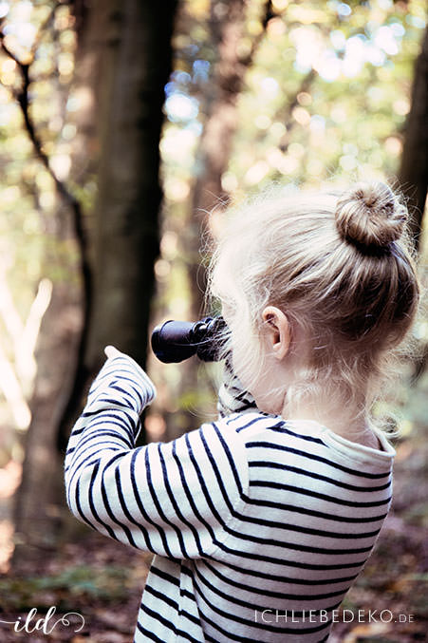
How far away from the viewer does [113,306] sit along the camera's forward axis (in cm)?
402

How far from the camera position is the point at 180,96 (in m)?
8.44

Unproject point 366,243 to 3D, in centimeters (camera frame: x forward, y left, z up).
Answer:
(125, -28, 14)

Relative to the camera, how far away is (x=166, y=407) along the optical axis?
1236 cm

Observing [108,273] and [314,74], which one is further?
[314,74]

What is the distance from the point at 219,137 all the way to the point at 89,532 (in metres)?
6.49

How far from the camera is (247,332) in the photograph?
1329 mm

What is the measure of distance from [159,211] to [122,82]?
0.76 m

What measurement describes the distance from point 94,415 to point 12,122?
7974mm

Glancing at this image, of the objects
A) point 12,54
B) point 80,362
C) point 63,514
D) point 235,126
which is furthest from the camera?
point 235,126

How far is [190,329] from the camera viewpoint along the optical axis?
4.90 feet

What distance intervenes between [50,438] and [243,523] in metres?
5.65

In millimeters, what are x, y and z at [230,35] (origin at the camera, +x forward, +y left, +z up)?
(8984, -214, 3795)

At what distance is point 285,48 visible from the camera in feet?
39.6

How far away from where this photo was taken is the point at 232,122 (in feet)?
33.3

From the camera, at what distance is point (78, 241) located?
4227 mm

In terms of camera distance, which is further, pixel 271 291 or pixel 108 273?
pixel 108 273

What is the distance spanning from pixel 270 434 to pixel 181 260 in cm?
875

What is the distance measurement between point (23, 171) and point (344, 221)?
235 inches

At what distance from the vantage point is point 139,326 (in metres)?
4.04

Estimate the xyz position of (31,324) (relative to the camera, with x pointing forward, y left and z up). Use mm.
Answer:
(13734, 3700, -58)

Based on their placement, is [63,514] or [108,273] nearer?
[108,273]

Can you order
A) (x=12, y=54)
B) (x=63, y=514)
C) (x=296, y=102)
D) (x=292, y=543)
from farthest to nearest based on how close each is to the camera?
1. (x=296, y=102)
2. (x=63, y=514)
3. (x=12, y=54)
4. (x=292, y=543)
